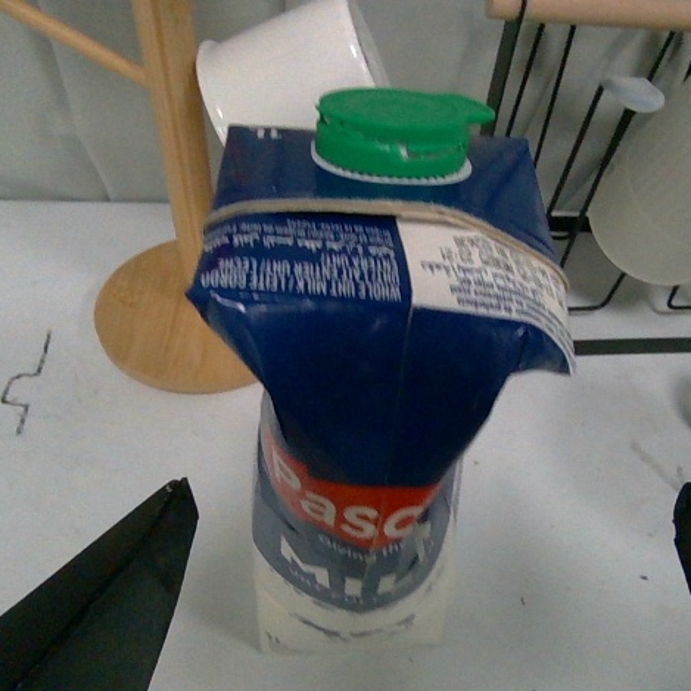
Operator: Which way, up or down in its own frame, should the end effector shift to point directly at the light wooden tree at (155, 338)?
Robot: down
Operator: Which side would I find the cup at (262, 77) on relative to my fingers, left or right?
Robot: left
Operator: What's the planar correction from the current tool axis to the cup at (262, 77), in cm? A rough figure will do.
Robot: 5 cm left / 5 cm up
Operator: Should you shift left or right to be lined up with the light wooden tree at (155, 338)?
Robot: left
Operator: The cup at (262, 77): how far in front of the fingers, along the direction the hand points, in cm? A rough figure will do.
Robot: 18 cm
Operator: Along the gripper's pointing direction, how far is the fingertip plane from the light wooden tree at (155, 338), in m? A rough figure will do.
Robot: 0.21 m
